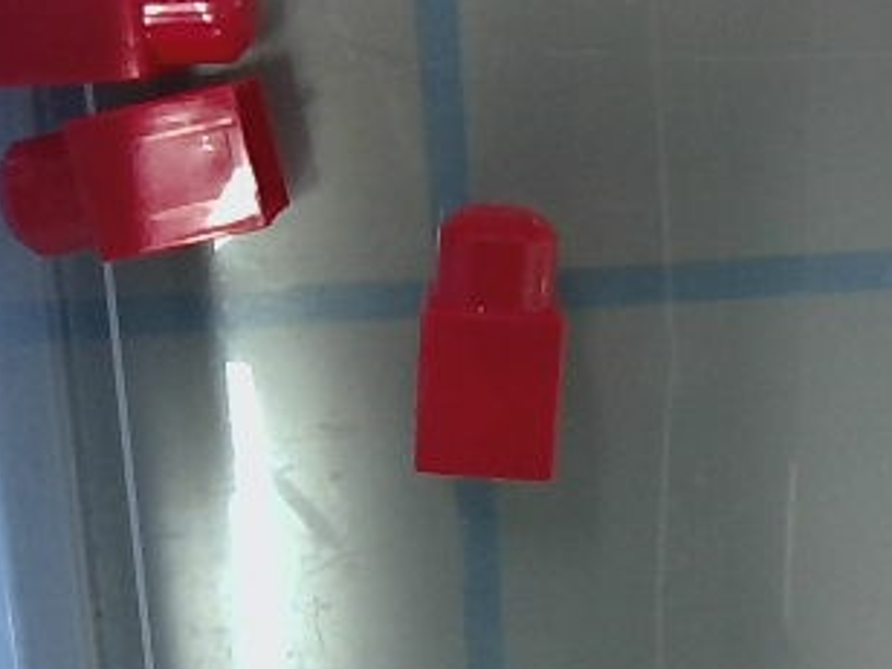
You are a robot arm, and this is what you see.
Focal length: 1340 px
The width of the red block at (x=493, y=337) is 30 mm.
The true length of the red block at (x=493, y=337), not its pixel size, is 58 mm.
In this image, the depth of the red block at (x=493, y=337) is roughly 283 mm.
